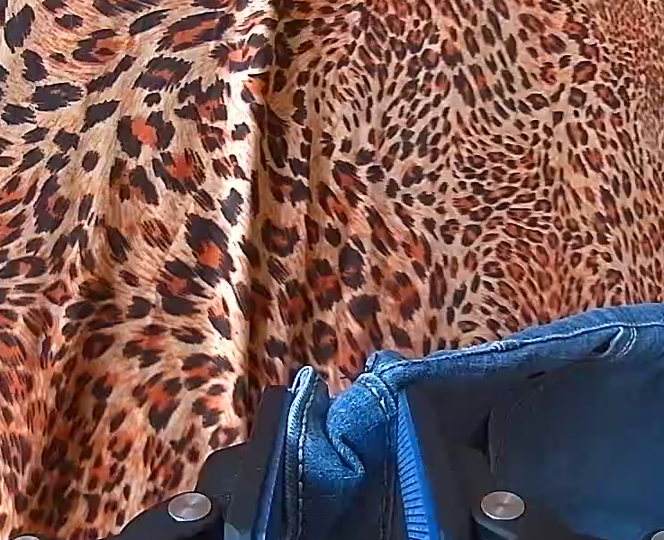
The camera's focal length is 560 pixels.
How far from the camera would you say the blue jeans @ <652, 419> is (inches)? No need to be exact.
7
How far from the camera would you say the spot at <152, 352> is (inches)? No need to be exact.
10
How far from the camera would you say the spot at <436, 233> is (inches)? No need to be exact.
12
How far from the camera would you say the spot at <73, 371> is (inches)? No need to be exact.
9
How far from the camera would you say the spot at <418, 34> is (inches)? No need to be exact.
13
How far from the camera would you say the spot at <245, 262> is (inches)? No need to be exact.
10
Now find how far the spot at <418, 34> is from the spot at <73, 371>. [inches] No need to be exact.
11
